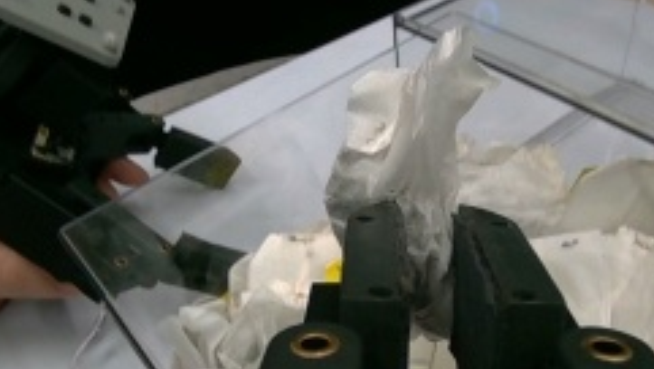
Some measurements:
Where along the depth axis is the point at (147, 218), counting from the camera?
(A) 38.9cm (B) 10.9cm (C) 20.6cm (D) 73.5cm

C

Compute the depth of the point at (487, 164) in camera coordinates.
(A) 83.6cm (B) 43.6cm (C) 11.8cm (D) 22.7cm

D

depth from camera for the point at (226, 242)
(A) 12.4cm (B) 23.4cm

B

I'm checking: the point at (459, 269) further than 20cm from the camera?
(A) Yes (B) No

B

